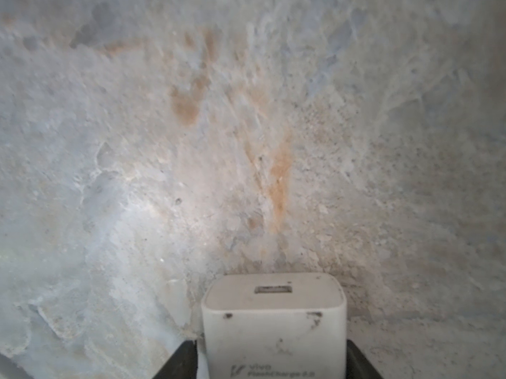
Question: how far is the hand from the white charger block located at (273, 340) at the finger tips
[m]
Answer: 0.026m.

